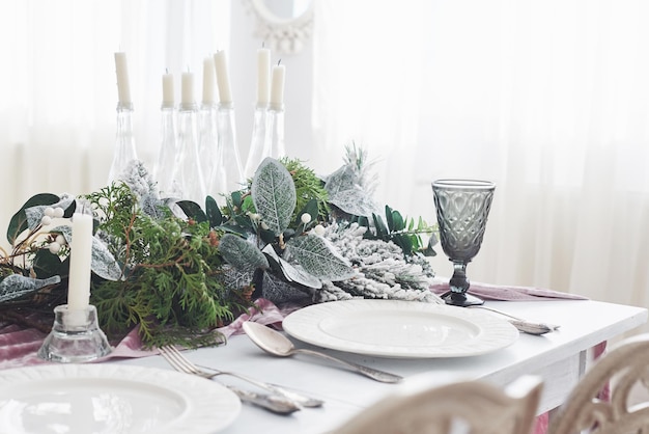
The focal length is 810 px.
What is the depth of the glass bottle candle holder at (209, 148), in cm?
143.3
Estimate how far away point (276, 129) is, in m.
1.40
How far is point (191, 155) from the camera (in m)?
1.38
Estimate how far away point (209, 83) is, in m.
1.42
